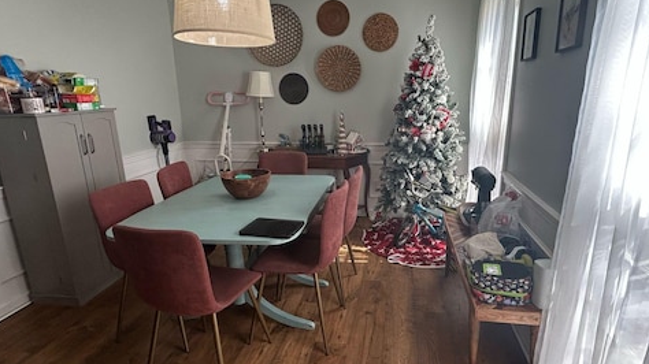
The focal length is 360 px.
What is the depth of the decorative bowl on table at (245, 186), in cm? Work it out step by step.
Opposite edges: (220, 179), (271, 175)
Real span ≈ 30.7 cm
Span in pixels = sqrt((271 - 220)^2 + (179 - 175)^2) = 51 px
Distance from the camera = focal length * real span / span in pixels = 360 * 30.7 / 51 = 216.7 cm
